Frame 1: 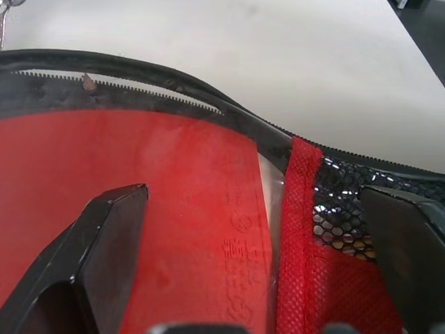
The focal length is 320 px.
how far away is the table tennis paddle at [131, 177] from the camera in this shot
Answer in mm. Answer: 109 millimetres
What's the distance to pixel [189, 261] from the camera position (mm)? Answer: 98 millimetres
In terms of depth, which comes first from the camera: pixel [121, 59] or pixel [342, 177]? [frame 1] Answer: pixel [342, 177]
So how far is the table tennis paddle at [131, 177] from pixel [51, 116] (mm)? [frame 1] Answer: 42 millimetres
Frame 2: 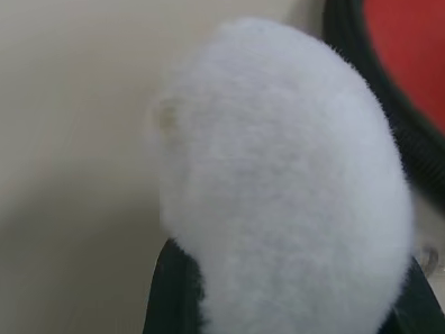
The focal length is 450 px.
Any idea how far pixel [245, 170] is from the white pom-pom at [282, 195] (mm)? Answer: 6 millimetres
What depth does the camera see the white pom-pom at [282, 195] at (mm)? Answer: 58 millimetres
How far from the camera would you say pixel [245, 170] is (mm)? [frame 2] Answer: 60 millimetres
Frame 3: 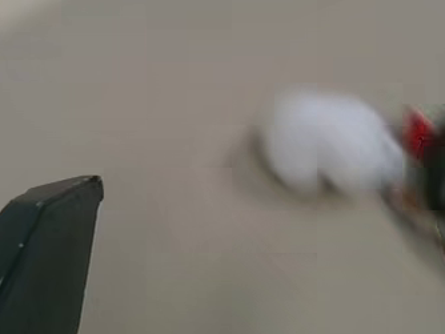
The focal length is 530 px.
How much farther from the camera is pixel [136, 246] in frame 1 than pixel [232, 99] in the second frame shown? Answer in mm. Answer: 20 millimetres
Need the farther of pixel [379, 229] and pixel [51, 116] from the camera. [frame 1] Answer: pixel [51, 116]
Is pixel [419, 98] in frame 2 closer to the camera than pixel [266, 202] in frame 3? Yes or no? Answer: yes
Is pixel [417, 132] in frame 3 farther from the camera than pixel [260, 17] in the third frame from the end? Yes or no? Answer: yes
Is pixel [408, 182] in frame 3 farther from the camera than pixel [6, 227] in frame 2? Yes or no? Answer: yes
